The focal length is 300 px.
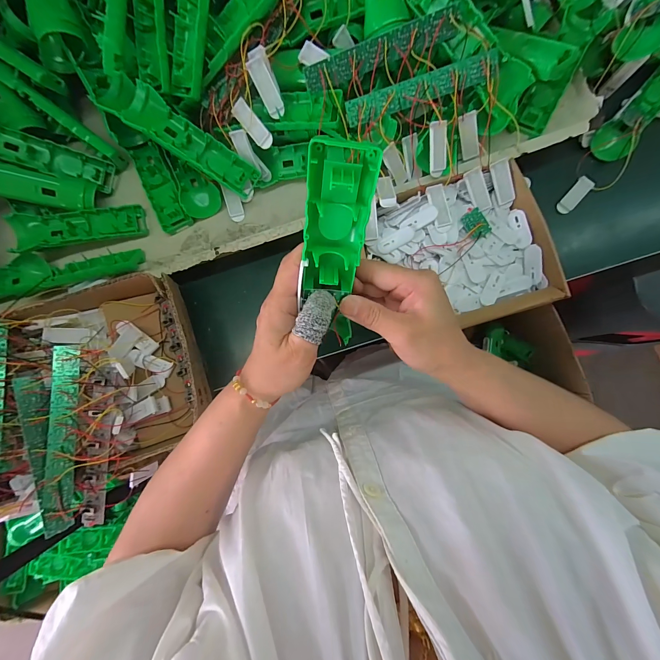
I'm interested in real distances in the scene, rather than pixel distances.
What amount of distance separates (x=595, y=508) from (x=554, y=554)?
0.04 meters

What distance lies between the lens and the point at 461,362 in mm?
232

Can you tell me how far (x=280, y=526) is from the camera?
204 mm

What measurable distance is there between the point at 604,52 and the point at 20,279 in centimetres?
79.3

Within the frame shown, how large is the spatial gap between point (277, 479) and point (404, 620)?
119 millimetres

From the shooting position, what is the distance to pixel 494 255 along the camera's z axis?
378 millimetres

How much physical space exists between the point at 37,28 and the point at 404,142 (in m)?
0.40

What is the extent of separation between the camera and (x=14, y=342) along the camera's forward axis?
0.37 m

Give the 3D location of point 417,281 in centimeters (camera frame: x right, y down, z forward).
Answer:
(6.5, -3.6, 22.7)

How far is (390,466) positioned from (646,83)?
547 mm

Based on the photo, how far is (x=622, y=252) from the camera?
394 mm

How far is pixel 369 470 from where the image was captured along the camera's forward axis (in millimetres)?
228

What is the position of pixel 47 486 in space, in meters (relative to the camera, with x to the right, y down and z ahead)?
(-0.289, 0.161, 0.312)

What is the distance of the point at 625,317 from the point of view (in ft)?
1.97

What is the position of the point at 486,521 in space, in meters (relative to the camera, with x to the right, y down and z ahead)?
(0.094, 0.114, 0.182)

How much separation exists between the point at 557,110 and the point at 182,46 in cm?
44.4

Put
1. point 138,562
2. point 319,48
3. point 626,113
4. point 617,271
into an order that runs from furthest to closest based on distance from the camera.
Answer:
point 617,271 → point 626,113 → point 319,48 → point 138,562

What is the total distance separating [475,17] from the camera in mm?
307

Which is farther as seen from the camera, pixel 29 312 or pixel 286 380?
pixel 29 312

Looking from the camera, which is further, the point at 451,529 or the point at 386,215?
the point at 386,215

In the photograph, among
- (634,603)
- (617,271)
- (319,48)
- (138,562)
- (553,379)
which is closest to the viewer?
(634,603)

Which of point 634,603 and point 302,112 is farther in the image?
point 302,112

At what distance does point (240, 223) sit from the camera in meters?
0.41
